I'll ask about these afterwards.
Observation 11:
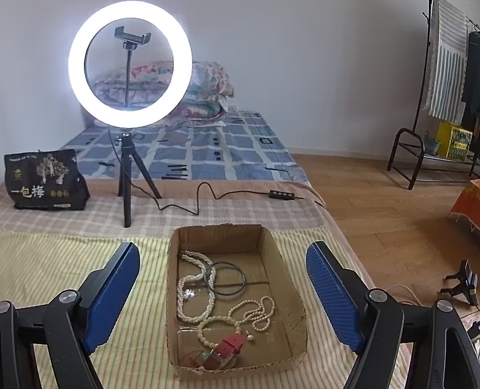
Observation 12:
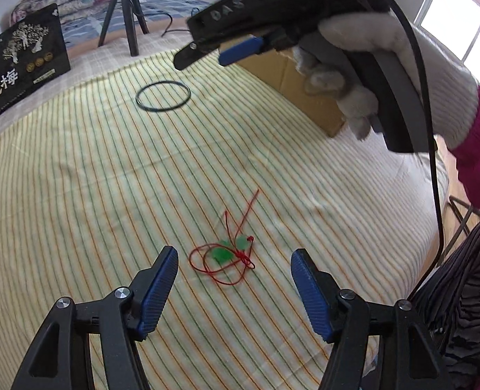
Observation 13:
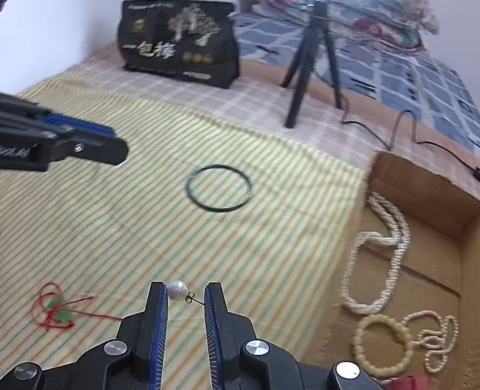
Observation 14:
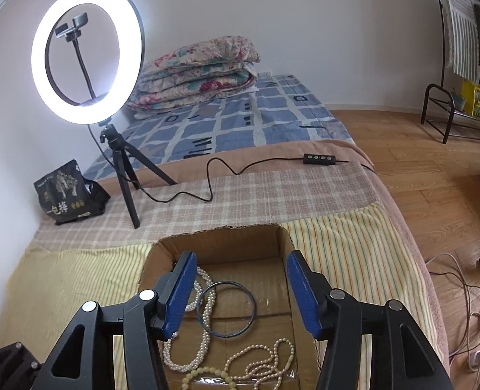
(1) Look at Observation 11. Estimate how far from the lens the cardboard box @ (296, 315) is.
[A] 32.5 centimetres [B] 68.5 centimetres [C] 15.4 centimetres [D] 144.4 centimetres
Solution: [A] 32.5 centimetres
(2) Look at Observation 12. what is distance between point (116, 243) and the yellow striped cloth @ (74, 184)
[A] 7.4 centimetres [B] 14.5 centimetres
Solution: [A] 7.4 centimetres
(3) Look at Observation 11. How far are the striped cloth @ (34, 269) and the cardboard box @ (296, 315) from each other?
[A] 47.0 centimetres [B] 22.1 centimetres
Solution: [A] 47.0 centimetres
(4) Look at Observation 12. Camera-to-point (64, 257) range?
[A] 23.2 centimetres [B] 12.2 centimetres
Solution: [B] 12.2 centimetres
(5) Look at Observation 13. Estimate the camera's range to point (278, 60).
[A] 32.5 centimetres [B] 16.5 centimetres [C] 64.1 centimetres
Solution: [C] 64.1 centimetres
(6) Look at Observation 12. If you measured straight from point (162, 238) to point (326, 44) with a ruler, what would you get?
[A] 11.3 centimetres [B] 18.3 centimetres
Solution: [B] 18.3 centimetres
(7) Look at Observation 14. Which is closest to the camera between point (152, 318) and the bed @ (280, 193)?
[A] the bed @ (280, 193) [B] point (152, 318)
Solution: [B] point (152, 318)
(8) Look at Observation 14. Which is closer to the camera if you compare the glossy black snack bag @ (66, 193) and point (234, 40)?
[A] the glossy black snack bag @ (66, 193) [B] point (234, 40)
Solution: [A] the glossy black snack bag @ (66, 193)
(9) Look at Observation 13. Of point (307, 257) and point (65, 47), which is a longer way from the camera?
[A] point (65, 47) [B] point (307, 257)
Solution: [A] point (65, 47)
